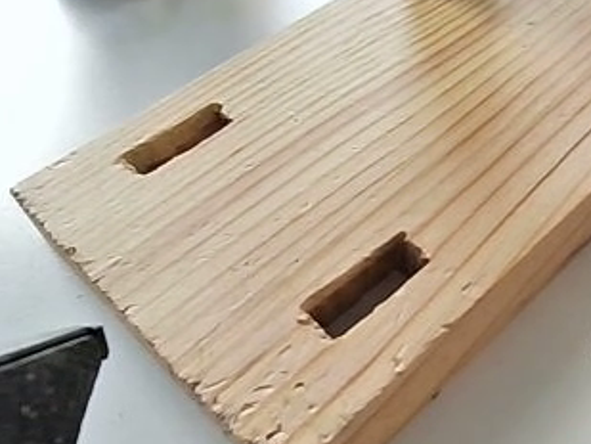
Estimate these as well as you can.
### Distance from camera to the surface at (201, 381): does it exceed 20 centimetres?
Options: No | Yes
No

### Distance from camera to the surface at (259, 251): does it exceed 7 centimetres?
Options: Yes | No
Yes

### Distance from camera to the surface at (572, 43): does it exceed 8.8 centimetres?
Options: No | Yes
Yes

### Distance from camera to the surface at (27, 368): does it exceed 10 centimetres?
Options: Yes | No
No

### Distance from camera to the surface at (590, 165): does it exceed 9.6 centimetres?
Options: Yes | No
Yes

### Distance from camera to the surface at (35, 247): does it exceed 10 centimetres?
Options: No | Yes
Yes

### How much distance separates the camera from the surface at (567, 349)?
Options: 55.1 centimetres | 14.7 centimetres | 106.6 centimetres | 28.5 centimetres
14.7 centimetres

